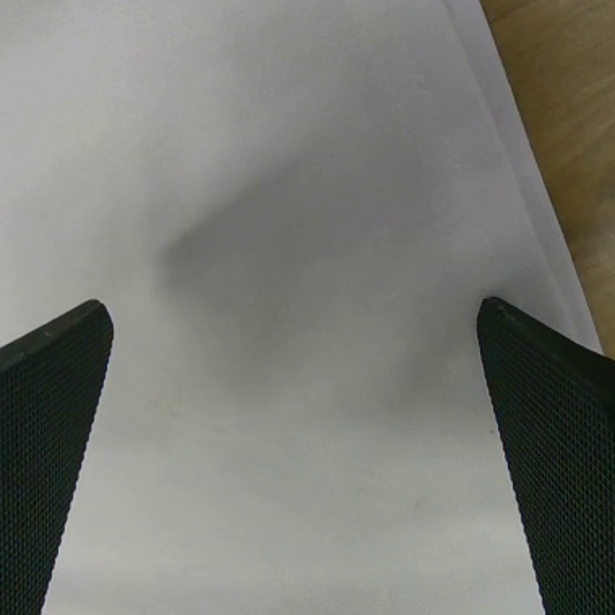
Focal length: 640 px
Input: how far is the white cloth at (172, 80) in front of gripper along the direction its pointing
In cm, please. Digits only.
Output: 4
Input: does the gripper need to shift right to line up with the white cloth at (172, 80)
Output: no
